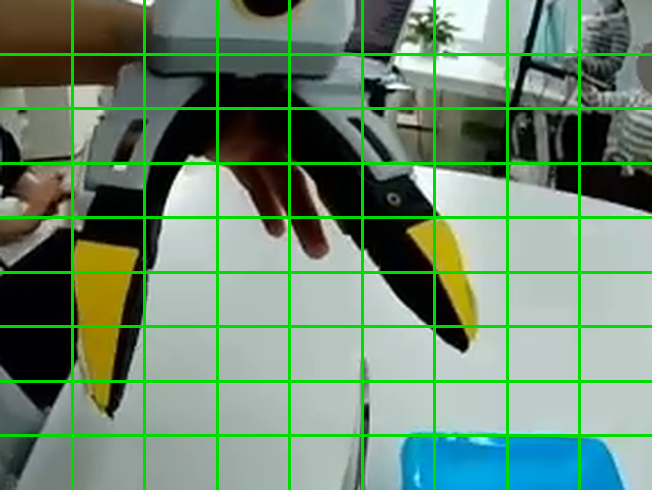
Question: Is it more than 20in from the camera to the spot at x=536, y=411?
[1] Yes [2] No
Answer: [2]

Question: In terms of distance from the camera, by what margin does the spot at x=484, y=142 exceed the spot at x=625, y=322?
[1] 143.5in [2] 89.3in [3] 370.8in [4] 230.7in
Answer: [2]

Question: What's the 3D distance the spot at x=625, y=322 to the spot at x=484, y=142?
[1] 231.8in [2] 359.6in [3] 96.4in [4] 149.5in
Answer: [3]

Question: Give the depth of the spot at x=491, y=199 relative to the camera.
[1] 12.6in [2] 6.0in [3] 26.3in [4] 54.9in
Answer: [3]

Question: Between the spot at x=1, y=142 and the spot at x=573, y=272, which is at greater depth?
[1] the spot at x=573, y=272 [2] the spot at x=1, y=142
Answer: [2]

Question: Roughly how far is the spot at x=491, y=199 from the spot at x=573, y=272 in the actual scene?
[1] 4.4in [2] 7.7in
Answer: [2]

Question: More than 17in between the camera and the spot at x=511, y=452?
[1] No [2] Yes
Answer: [1]

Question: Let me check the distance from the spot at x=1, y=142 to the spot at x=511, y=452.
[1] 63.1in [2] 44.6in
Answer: [2]

